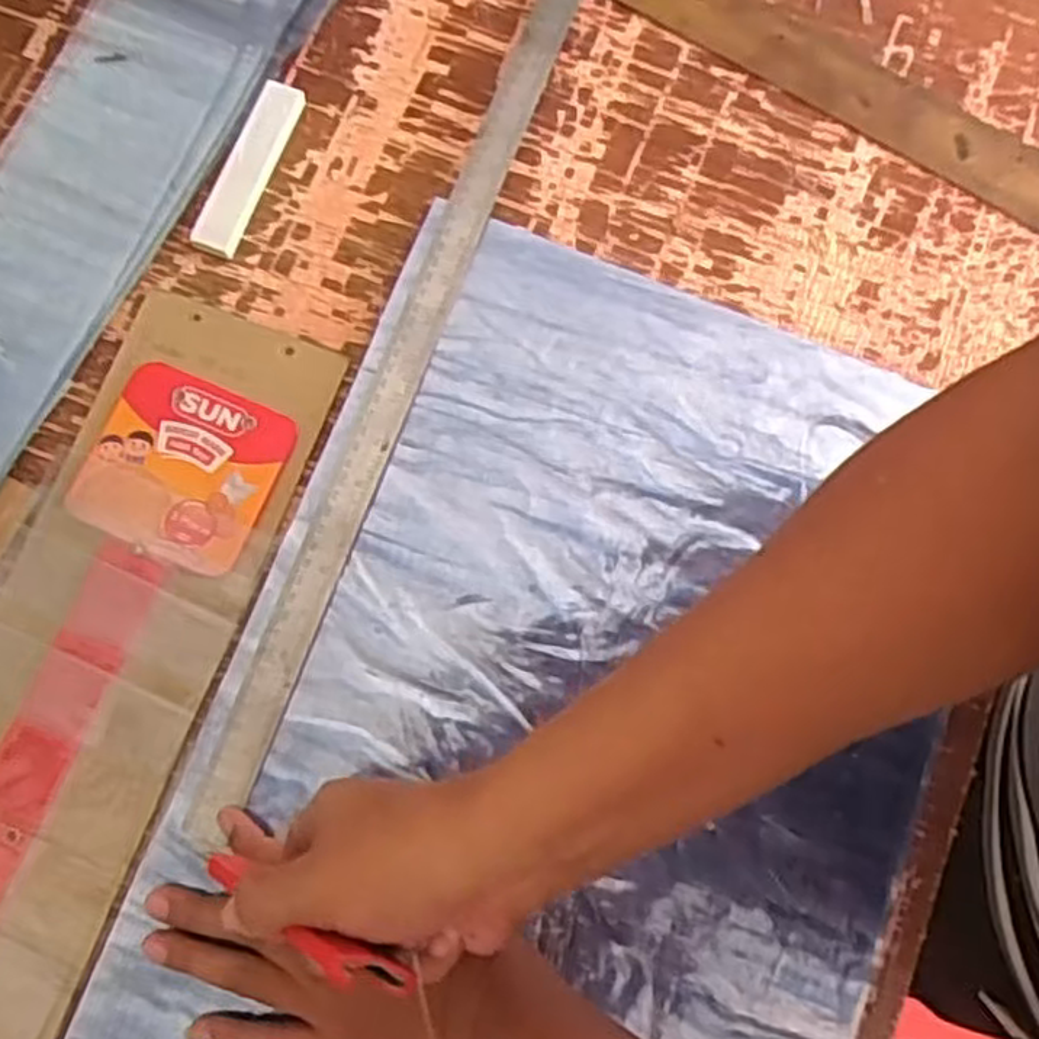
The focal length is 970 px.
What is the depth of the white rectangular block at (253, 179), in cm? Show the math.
Endpoints: (287, 85), (209, 250)
True size ~ 10.9 cm
Apparent size = sqrt((287 - 209)**2 + (250 - 85)**2) = 183 px
Depth = focal length * true size / apparent size = 970 * 10.9 / 183 = 57.8 cm
